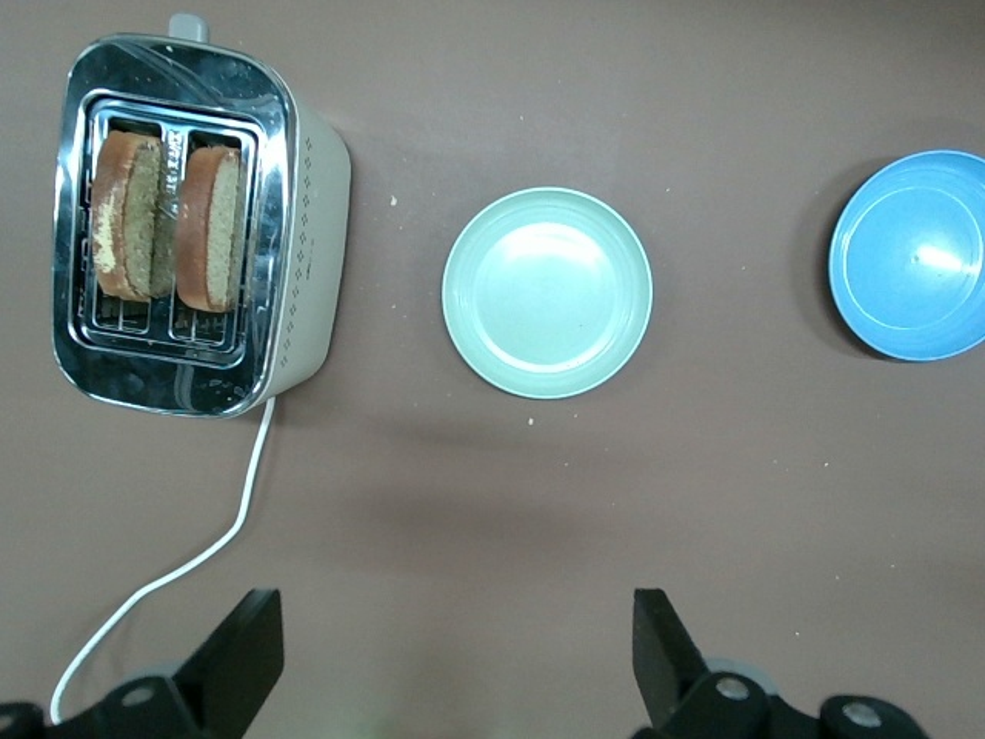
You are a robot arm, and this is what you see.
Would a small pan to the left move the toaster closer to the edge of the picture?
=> No
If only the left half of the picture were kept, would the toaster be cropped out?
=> No
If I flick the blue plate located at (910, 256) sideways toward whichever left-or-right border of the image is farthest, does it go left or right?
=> Left
